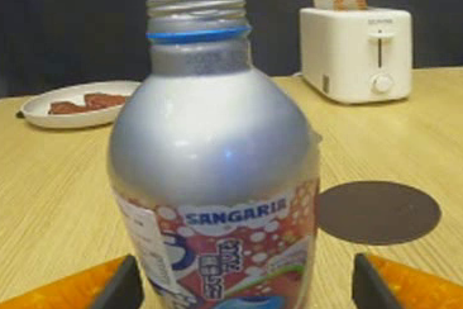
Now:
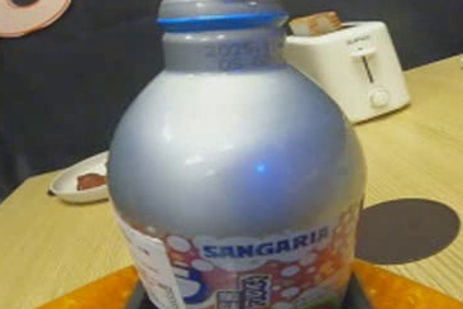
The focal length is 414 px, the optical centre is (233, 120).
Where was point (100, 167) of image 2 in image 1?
[78, 98]
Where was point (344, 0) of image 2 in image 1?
out of view
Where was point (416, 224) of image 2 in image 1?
[397, 209]
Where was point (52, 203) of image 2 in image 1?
[17, 125]
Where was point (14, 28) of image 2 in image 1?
out of view
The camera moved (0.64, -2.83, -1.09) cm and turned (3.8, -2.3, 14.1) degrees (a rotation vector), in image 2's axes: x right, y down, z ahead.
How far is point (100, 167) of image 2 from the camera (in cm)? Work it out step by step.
Same point in image 1: (78, 98)
Lens distortion: too large to triangulate
Depth ≈ 61.4 cm
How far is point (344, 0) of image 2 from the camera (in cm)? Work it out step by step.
Same point in image 1: out of view, so can't triangulate
Depth ≈ 68.5 cm
